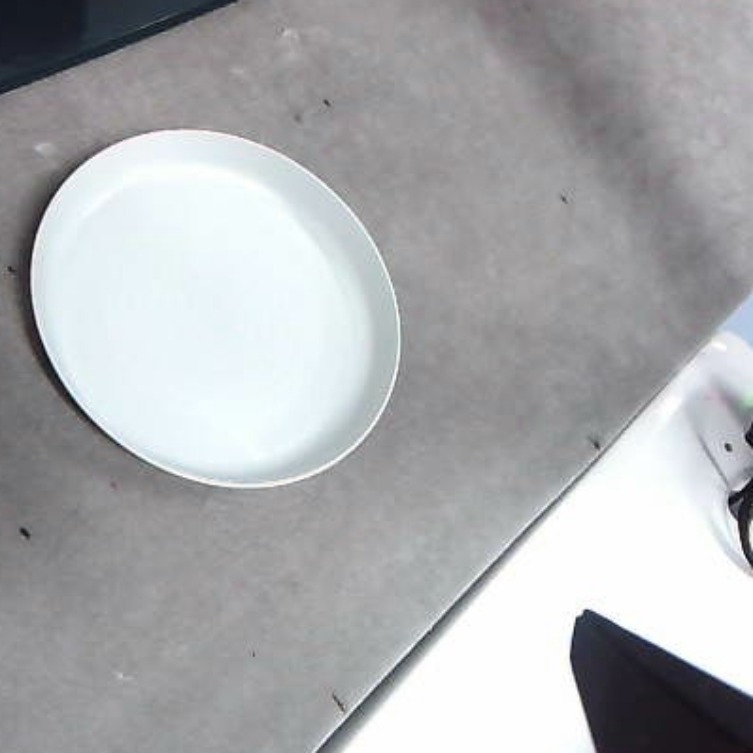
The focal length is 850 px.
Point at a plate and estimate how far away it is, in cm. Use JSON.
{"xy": [216, 302], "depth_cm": 42.7}
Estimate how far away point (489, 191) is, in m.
0.527
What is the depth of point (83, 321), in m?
0.396
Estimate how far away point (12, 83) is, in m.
0.424
